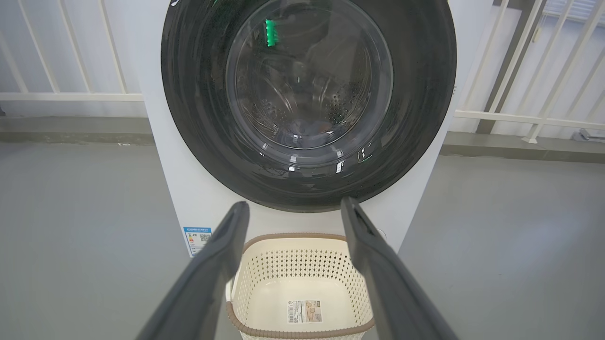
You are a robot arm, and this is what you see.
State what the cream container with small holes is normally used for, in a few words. Holding or carrying laundry
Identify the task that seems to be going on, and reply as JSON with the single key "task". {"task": "doing laundry with a front-loading washing machine"}
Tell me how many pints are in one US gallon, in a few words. Eight pints
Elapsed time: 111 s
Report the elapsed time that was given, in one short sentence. The elapsed time is 111 s.
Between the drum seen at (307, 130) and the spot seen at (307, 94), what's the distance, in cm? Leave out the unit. 6.9
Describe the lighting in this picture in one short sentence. The scene is evenly lit, with some reflections on the dark glass.
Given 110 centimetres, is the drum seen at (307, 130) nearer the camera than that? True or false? true
